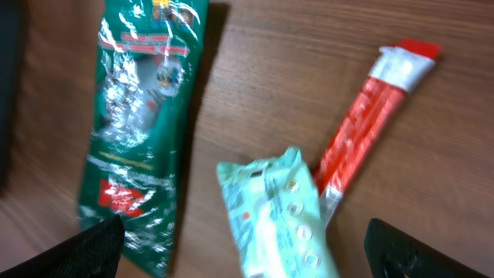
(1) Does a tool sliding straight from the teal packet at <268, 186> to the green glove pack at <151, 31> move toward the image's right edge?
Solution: no
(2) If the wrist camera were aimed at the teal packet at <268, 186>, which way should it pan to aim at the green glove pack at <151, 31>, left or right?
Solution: left
